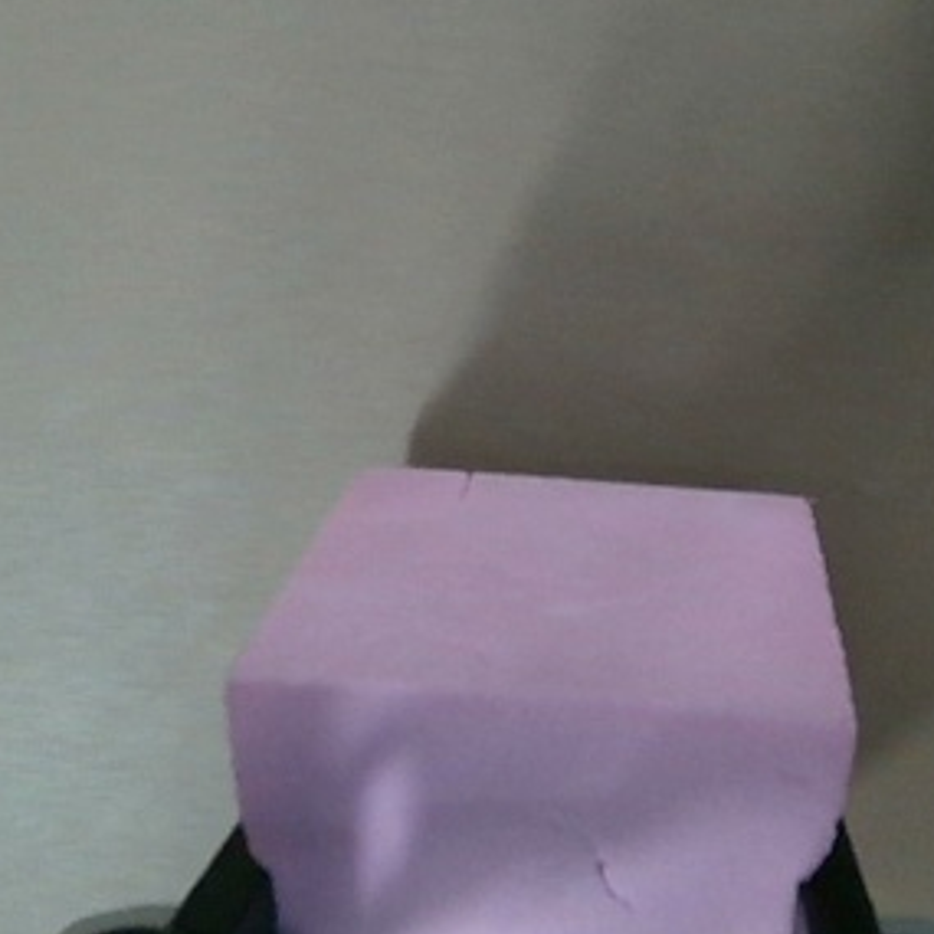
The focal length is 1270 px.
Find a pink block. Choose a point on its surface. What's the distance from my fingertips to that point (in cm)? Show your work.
Where the fingertips would meet: at (546, 887), depth ≈ 16.4 cm
Pink block: at (545, 729), depth ≈ 12.2 cm
Ahead = object depth - fingertip depth = 12.2 - 16.4 = -4.2 cm
Right of the fingertips ≈ 0.3 cm
Down from the fingertips ≈ -3.1 cm
Total distance = sqrt(ahead^2 + right^2 + down^2) = sqrt((-4.2)^2 + 0.3^2 + (-3.1)^2) = 5.2 cm
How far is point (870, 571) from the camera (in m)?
0.190
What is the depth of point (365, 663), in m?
0.125
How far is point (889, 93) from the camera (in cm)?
17.7
